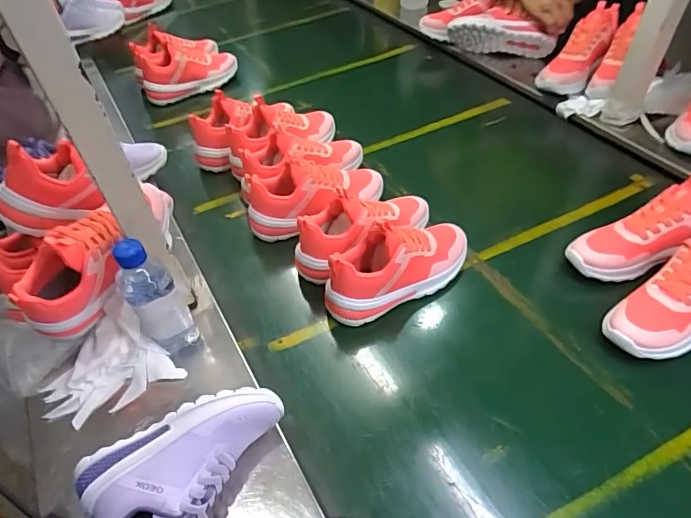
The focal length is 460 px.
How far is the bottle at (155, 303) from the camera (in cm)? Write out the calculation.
Edges: (122, 238), (183, 349)
Actual size parallel to the image plane: about 15.6 cm
Size in pixels = sqrt((183 - 122)^2 + (349 - 238)^2) = 127 px
Distance from the camera = focal length * actual size / size in pixels = 460 * 15.6 / 127 = 56.5 cm
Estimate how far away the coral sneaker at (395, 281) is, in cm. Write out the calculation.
Edges: (324, 301), (467, 237)
Actual size parallel to the image plane: about 21.8 cm
Size in pixels = sqrt((467 - 324)^2 + (301 - 237)^2) = 157 px
Distance from the camera = focal length * actual size / size in pixels = 460 * 21.8 / 157 = 63.9 cm
